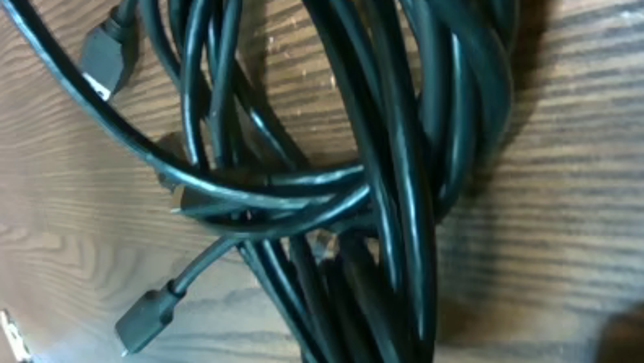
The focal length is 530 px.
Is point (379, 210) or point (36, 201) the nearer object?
point (379, 210)

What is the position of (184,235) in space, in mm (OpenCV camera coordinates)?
(-55, 22, 214)

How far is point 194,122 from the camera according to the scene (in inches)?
5.54

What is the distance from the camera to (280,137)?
13.9 cm

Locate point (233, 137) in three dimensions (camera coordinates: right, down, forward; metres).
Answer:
(-0.023, -0.011, 0.140)

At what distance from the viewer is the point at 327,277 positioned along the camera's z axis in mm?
102

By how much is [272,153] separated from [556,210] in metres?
0.078

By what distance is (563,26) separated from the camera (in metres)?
0.083

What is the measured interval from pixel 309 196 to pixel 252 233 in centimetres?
2.1

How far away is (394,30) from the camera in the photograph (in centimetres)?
8.7

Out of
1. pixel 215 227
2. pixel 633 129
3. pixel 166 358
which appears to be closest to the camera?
pixel 633 129

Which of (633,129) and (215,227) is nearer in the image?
(633,129)

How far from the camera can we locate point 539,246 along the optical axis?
99 millimetres

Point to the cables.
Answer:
(395, 201)

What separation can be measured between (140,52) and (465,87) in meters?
0.138

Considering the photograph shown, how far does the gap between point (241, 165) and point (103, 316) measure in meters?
0.266

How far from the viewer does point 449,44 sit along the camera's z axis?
0.254 feet

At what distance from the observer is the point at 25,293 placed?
556 mm
